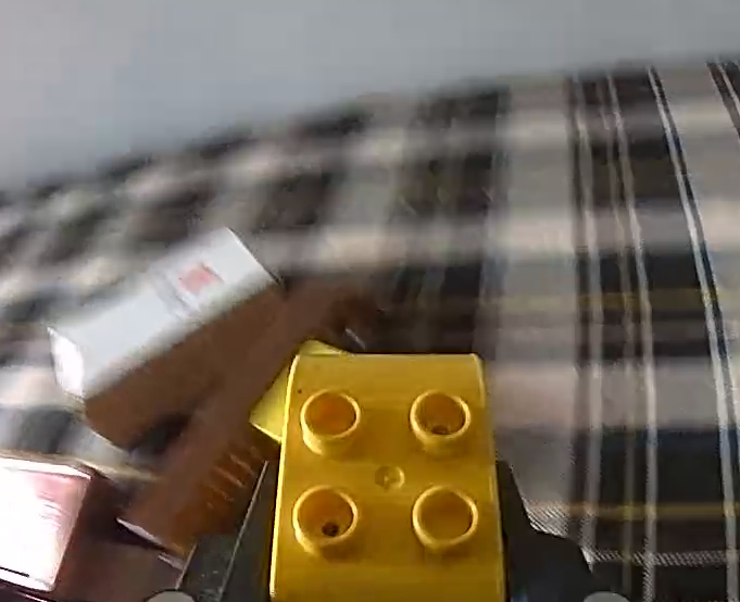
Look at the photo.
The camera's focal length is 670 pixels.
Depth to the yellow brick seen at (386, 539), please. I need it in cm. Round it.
9 cm
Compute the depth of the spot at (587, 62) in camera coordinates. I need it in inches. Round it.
12 in
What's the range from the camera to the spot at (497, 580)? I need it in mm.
85 mm
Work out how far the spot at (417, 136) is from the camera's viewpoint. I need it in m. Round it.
0.29 m
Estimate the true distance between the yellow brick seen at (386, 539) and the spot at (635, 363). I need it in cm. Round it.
11 cm
